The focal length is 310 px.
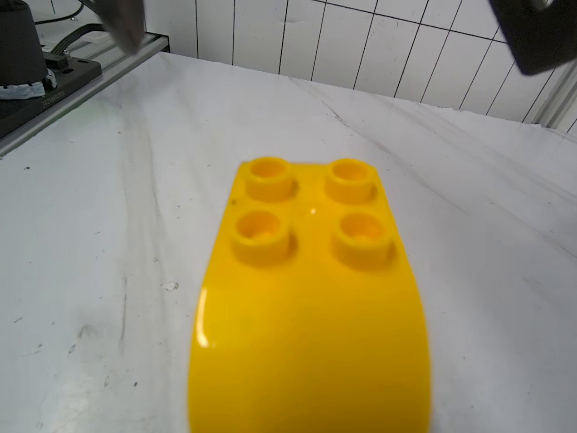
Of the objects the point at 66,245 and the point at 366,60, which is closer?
the point at 66,245

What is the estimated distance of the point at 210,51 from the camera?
538mm

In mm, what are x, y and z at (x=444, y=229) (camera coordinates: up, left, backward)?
(-10, -123, -235)

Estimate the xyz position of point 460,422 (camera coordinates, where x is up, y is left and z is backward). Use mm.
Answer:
(-84, -75, -127)

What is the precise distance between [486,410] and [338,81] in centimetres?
52.9

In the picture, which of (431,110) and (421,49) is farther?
(421,49)

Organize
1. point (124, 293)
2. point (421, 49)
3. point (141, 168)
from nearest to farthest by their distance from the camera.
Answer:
point (124, 293) < point (141, 168) < point (421, 49)

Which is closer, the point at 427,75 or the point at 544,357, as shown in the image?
the point at 544,357

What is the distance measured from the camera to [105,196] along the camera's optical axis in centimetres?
19.9

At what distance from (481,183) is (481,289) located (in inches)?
6.32

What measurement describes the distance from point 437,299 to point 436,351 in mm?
35

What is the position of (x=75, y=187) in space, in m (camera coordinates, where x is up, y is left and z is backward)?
(0.017, 0.136, -0.202)

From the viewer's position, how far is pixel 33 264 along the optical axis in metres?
0.153

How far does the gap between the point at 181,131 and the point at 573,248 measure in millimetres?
350

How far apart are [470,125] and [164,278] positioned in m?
0.478

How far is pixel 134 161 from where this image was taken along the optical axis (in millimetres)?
233

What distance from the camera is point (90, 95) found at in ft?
1.002

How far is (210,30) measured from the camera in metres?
0.520

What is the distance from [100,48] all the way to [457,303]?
47.4 cm

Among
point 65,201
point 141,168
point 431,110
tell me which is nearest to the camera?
point 65,201

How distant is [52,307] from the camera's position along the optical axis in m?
0.138

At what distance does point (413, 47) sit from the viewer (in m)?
0.534

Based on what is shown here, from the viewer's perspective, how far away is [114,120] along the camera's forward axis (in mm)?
274
